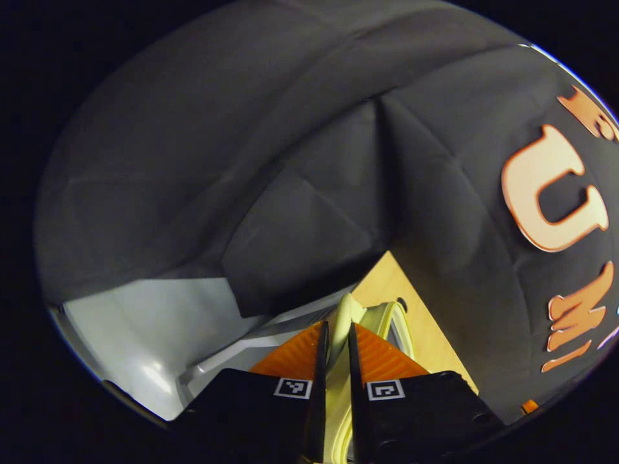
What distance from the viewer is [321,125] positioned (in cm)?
43.6

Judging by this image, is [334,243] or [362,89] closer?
[362,89]

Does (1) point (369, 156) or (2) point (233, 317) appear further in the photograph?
(2) point (233, 317)

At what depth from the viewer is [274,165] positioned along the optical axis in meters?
0.514

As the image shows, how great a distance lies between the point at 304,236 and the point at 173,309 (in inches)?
26.48

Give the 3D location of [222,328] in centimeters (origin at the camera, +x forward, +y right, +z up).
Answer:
(77.6, -40.7, -47.9)

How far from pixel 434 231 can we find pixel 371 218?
20.3 centimetres

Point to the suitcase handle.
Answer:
(344,316)

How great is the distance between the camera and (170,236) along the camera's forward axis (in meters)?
0.504

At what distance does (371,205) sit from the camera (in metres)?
0.600

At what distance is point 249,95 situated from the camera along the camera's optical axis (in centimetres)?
25.1

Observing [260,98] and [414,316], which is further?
[414,316]

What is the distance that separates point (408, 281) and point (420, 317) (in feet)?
0.489

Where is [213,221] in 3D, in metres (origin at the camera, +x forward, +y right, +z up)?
(0.574, -0.289, 0.037)

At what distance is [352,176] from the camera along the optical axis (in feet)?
1.855

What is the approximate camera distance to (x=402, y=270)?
645 mm

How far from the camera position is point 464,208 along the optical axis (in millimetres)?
437

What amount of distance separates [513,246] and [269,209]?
2.484 ft
